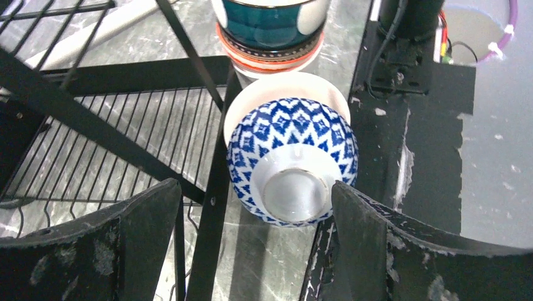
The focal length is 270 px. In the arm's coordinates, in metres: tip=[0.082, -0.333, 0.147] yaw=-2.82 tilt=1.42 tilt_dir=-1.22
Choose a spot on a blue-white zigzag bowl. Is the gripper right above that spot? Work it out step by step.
Blue-white zigzag bowl: at (292, 160)
Where the gripper would land: (271, 216)
Offset right in the image ≈ 0.018 m
Offset up in the image ≈ 0.030 m
Image right, in the arm's axes = (cos(yaw), sin(yaw)) = (cos(-2.82), sin(-2.82)) = (-0.949, -0.316)
Image up, in the arm's axes = (-sin(yaw), cos(yaw)) = (0.316, -0.949)
Move = offset right × image right + offset up × image up = 0.018 × (-0.949, -0.316) + 0.030 × (0.316, -0.949) = (-0.008, -0.034) m
Target = tip + move = (0.082, -0.333) + (-0.008, -0.034) = (0.074, -0.367) m
Length of the move = √((-0.008)² + (-0.034)²) = 0.035 m
Lined up (within 0.02 m)? 0.035 ≥ 0.02, so no
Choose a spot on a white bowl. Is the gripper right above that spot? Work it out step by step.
White bowl: at (276, 81)
Where the gripper would land: (271, 216)
Offset right in the image ≈ 0.004 m
Offset up in the image ≈ 0.139 m
Image right, in the arm's axes = (cos(yaw), sin(yaw)) = (cos(-2.82), sin(-2.82)) = (-0.949, -0.316)
Image up, in the arm's axes = (-sin(yaw), cos(yaw)) = (0.316, -0.949)
Move = offset right × image right + offset up × image up = 0.004 × (-0.949, -0.316) + 0.139 × (0.316, -0.949) = (0.040, -0.133) m
Target = tip + move = (0.082, -0.333) + (0.040, -0.133) = (0.122, -0.466) m
Length of the move = √(0.040² + (-0.133)²) = 0.139 m
Lined up (within 0.02 m)? 0.139 ≥ 0.02, so no
